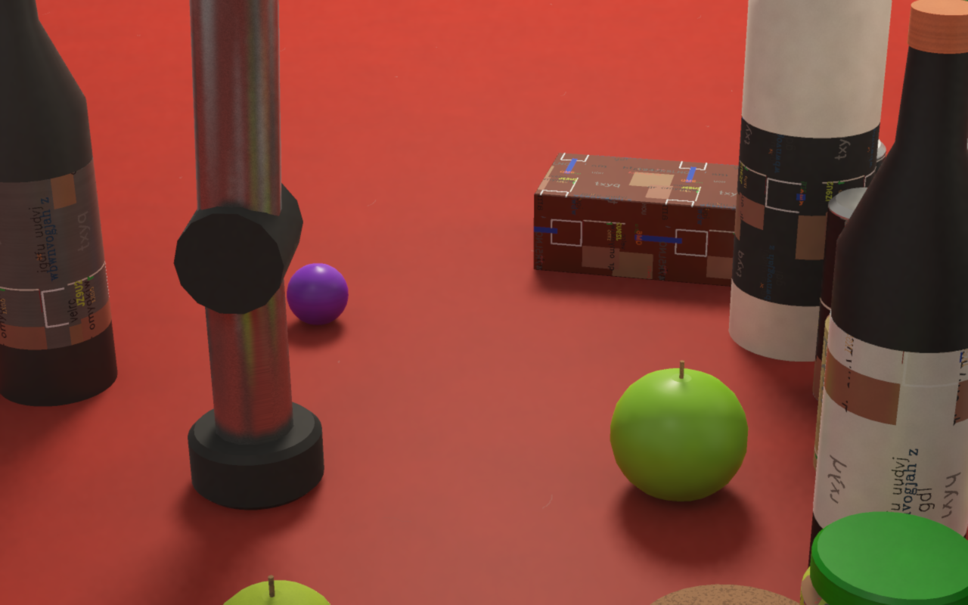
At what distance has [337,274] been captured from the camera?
1110 mm

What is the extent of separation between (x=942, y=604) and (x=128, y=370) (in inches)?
24.07

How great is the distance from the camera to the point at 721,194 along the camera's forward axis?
117.7 cm

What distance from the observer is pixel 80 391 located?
40.12 inches

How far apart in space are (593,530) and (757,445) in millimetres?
139

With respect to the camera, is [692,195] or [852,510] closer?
[852,510]

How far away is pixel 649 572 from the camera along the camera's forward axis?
0.84m

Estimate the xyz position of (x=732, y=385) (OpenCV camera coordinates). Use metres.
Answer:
(0.159, 0.053, 1.034)

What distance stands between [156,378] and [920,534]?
55.9 centimetres

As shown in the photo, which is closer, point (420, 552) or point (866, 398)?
point (866, 398)

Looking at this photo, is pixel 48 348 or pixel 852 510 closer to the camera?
pixel 852 510

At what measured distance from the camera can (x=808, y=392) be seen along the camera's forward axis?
1023 millimetres

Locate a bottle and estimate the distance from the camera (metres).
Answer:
(905, 305), 0.729 metres

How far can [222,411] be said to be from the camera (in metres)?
0.89

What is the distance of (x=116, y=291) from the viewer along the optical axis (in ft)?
3.86

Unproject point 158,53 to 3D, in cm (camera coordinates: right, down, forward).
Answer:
(-35.7, -27.3, 176.4)

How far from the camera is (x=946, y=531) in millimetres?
654

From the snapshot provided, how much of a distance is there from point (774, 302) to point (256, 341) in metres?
0.36
